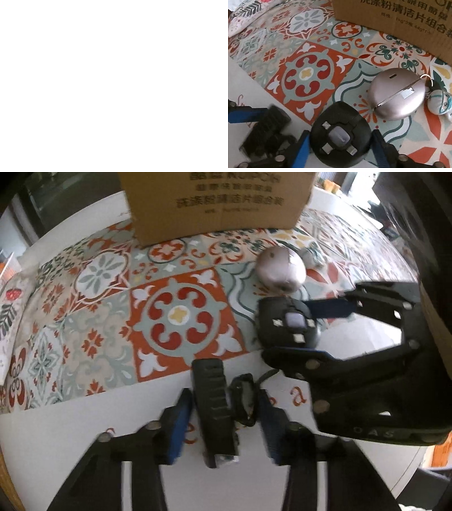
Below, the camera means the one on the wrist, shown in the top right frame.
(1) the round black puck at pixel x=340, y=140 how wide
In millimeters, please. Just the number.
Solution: 51
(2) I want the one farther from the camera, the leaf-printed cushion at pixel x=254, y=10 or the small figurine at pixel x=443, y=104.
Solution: leaf-printed cushion
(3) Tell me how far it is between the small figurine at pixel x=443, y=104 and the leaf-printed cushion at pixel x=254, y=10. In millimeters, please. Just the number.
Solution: 445
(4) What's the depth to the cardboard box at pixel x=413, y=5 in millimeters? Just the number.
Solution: 106
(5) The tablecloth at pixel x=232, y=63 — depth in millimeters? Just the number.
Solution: 206
